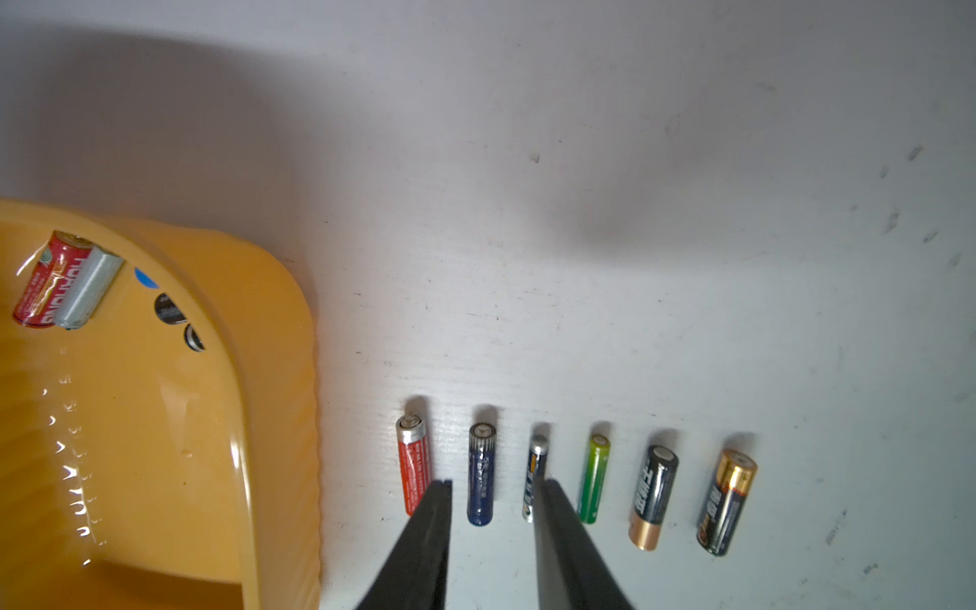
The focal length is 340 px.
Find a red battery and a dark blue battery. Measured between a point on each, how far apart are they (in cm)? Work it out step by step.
Red battery: pixel (412, 430), depth ≈ 16.0 cm
Dark blue battery: pixel (483, 430), depth ≈ 16.4 cm
Offset in the image plane ≈ 3.3 cm
Depth offset = 16.4 − 16.0 = 0.4 cm
Total distance = √(offset in the image plane² + depth offset²) = √(3.3² + 0.4²) = 3.3 cm
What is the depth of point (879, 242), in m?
0.144
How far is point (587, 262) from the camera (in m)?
0.151
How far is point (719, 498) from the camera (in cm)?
16.6
